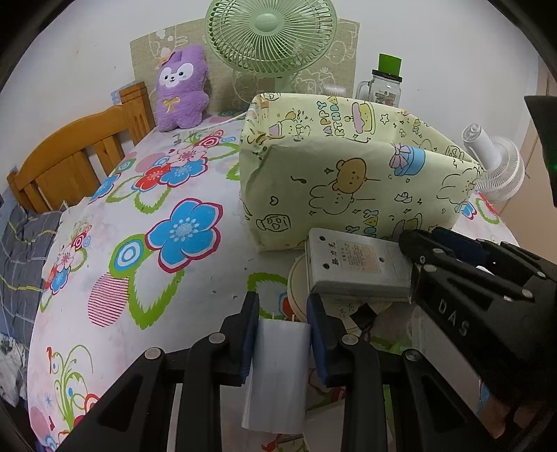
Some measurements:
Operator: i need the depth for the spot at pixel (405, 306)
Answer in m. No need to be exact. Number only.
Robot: 0.14
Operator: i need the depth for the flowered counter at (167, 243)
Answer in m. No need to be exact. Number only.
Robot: 0.19
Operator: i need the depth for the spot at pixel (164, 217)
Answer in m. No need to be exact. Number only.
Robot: 0.21
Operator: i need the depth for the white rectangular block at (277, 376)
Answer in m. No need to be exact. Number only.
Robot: 0.08
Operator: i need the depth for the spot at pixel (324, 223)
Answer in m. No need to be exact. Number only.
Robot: 0.15
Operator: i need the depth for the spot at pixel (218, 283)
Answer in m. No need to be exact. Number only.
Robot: 0.16
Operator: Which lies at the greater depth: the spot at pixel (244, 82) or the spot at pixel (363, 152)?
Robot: spot at pixel (244, 82)
